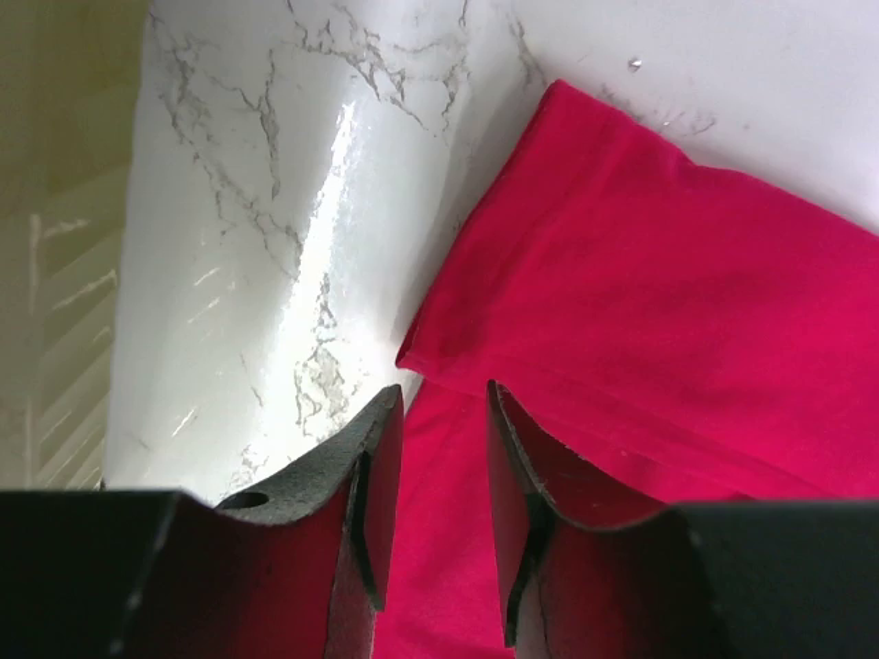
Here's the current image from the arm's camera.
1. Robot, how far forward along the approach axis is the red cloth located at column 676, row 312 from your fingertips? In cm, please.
2.6 cm.
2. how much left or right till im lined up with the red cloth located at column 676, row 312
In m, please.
0.071 m right.
